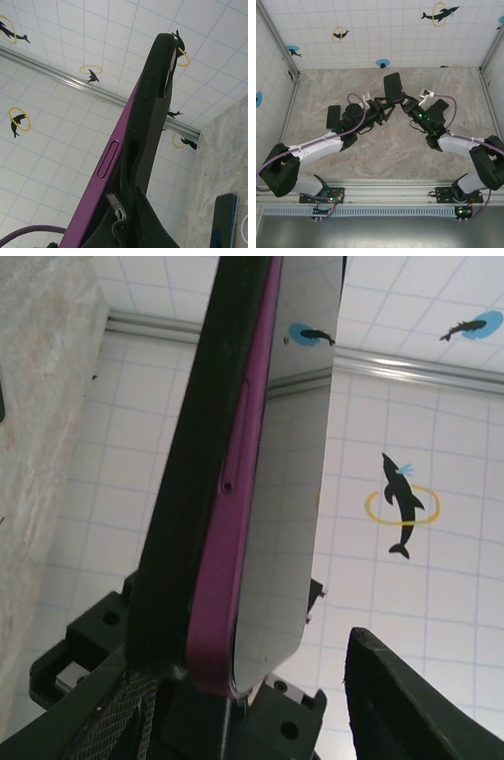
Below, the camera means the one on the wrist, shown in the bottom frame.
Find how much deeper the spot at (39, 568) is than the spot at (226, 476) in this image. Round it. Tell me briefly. About 20 in further away.
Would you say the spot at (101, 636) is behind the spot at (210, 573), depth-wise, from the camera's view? Yes.
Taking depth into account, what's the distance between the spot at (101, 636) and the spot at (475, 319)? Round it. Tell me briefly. Just about 28 in.
